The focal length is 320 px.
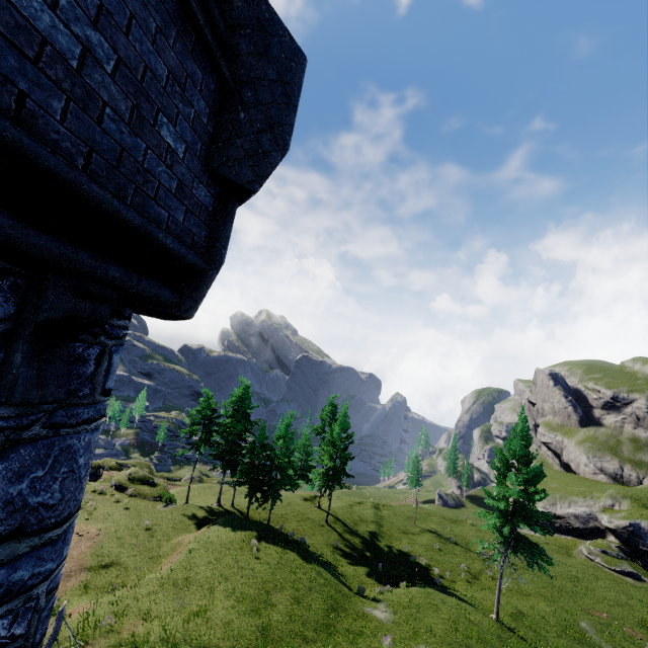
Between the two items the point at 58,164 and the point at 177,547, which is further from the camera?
the point at 177,547

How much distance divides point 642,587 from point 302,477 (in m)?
41.4

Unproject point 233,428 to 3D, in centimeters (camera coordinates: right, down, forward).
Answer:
(-1030, 1192, 3684)

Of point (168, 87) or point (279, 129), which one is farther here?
point (279, 129)

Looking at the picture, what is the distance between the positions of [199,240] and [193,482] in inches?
3021

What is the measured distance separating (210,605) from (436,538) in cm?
2884

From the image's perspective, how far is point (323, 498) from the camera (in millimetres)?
46719

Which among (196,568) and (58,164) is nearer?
(58,164)

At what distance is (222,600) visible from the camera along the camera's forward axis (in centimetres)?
1881

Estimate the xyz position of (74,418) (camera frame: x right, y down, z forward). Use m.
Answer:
(-2.00, 0.76, 2.59)

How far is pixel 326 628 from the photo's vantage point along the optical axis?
1862cm

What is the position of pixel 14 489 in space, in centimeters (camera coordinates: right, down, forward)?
(-212, 113, 222)

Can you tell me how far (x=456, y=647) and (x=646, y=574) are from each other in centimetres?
3398

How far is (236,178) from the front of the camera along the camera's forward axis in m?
3.10

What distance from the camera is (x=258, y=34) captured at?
10.7 feet

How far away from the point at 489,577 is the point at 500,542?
10.6 metres

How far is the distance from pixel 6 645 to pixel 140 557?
94.9 feet

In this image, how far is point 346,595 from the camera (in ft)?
72.1

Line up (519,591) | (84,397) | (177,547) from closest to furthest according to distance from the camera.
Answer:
(84,397) < (177,547) < (519,591)

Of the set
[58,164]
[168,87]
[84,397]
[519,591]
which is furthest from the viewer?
[519,591]

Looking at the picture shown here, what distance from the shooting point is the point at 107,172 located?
1984 millimetres

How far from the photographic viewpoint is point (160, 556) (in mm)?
24328

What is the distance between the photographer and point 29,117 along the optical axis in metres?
1.53
